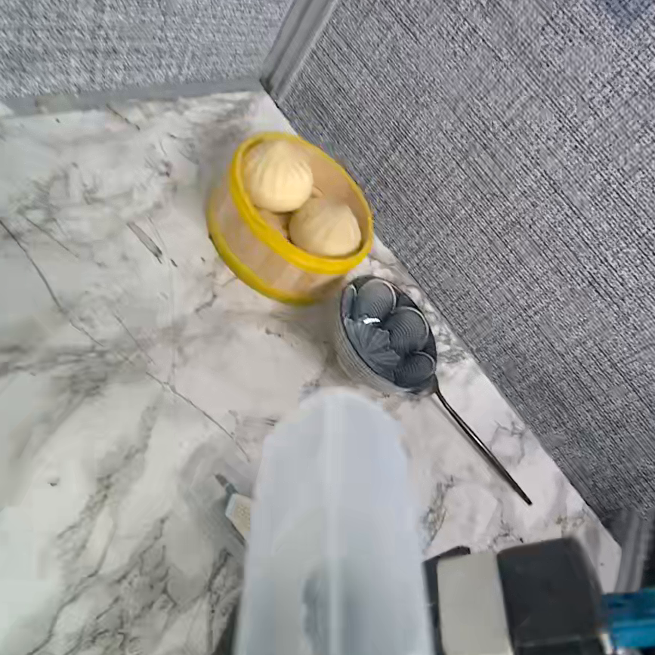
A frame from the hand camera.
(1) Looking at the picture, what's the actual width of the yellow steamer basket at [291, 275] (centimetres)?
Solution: Approx. 14.4 cm.
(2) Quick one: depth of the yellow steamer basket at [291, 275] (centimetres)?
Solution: Approx. 47.7 cm.
